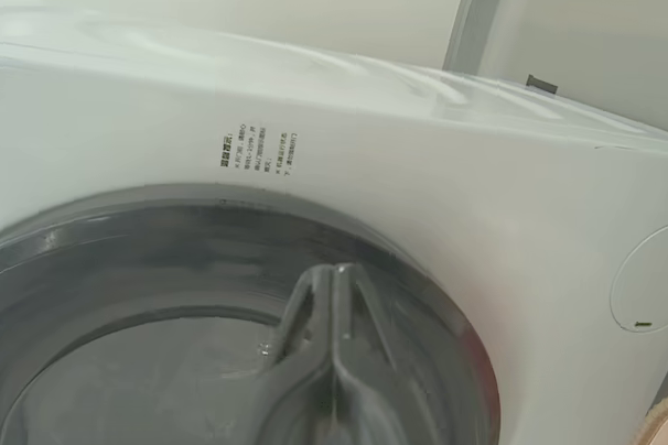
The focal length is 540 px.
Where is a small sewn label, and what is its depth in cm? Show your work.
Location: (260, 147)
Opposite edges: (221, 143), (295, 152)
Size in the image = √((295 - 221)² + (152 - 143)²) = 75 px
Physical size ≈ 4.9 cm
Depth = focal length × physical size / size in the image = 540 × 4.9 / 75 = 35.3 cm
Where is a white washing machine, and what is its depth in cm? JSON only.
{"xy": [0, 199], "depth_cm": 33.5}
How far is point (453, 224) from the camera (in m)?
0.410
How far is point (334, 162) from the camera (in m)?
0.371
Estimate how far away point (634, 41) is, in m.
0.643
